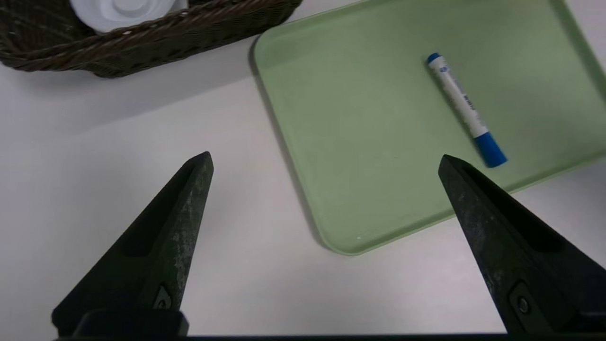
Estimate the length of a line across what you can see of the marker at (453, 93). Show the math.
Real size ≈ 14.5 cm
Opposite edges: (429, 55), (498, 165)
Apparent size = √((498 - 429)² + (165 - 55)²) = 130 px
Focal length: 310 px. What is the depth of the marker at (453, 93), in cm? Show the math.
Distance from the camera = focal length · real size / apparent size = 310 · 14.5 / 130 = 34.6 cm
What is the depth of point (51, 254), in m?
0.310
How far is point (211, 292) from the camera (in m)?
0.309
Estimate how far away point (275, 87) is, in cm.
35.0
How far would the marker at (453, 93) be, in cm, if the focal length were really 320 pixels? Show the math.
Distance from the camera = focal length · real size / apparent size = 320 · 14.5 / 130 = 35.7 cm
